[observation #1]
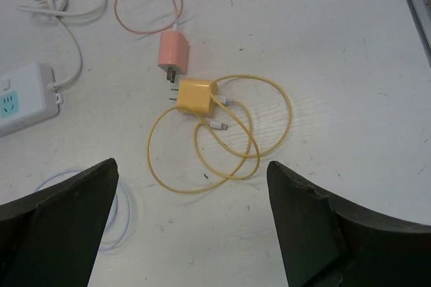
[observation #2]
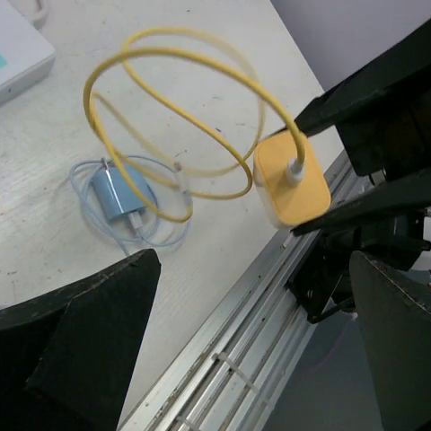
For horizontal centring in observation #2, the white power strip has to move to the right.
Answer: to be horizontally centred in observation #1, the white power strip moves right.
